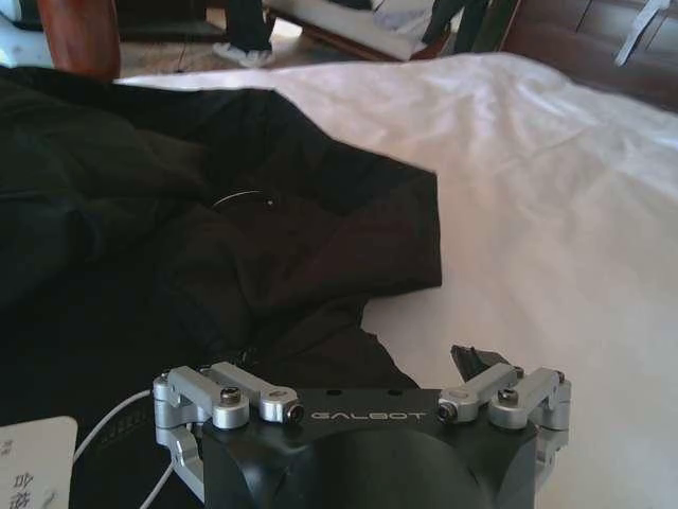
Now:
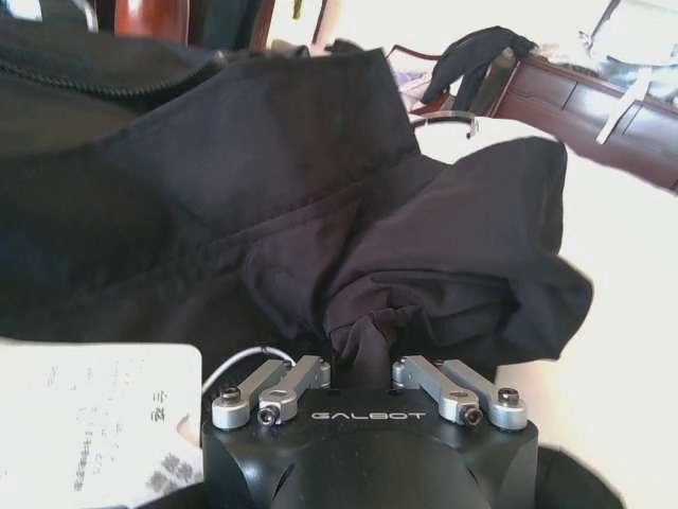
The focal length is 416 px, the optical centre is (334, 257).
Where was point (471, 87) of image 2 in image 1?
[474, 19]
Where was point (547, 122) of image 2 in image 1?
[557, 49]
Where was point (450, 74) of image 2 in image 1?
[451, 6]
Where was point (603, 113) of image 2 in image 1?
[622, 30]
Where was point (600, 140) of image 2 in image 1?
[619, 61]
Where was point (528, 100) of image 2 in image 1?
[538, 25]
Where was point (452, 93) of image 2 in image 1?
[453, 30]
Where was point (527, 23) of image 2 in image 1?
out of view
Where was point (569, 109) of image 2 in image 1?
[583, 30]
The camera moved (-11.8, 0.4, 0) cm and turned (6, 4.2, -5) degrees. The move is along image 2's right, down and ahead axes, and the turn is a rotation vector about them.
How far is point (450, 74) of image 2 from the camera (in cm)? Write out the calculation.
Same point in image 1: (451, 6)
Lens distortion: small
Corrected for the turn = (451, 6) rotated by (-6, -4.2, 5) degrees = (431, 75)
Parallax in x = 431 - 450 = -19 px
Pixels from centre = 431 - 334 = 97 px
Depth = (focal length * move right - pixels from centre * move ahead) / parallax = (416 * (-11.8) - 97 * 0) / (-19) = (-4908.8 - 0) / (-19) = -4908.8 / (-19) = 258.4 cm
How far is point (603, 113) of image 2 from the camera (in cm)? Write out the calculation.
Same point in image 1: (622, 30)
Lens distortion: small
Corrected for the turn = (622, 30) rotated by (-6, -4.2, 5) degrees = (582, 114)
Parallax in x = 582 - 603 = -21 px
Pixels from centre = 582 - 334 = 248 px
Depth = (focal length * move right - pixels from centre * move ahead) / parallax = (416 * (-11.8) - 248 * 0) / (-21) = (-4908.8 - 0) / (-21) = -4908.8 / (-21) = 233.8 cm
